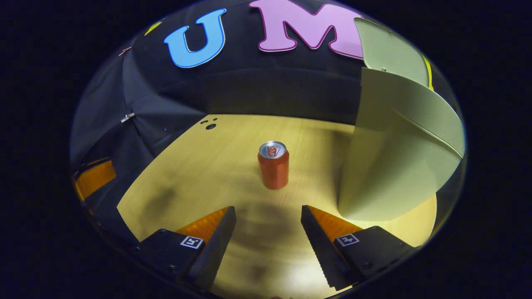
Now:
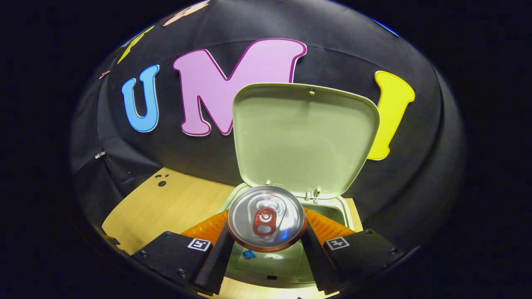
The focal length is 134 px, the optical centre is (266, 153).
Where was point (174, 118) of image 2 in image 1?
[248, 40]
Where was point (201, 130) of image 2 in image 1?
[285, 45]
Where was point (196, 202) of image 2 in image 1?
[262, 134]
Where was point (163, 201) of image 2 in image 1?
[216, 142]
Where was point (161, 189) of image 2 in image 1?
[211, 131]
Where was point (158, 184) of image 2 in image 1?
[206, 128]
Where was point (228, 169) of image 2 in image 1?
[306, 90]
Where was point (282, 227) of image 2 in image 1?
moved
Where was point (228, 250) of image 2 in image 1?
on the gripper
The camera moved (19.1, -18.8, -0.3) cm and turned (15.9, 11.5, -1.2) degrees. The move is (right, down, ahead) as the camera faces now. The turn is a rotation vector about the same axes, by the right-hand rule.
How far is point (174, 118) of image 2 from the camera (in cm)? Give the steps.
Same point in image 1: (248, 40)
Lens distortion: too large to triangulate
Estimated depth ≈ 35.2 cm
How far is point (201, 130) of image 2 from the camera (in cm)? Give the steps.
Same point in image 1: (285, 45)
Lens distortion: too large to triangulate
Estimated depth ≈ 36.3 cm
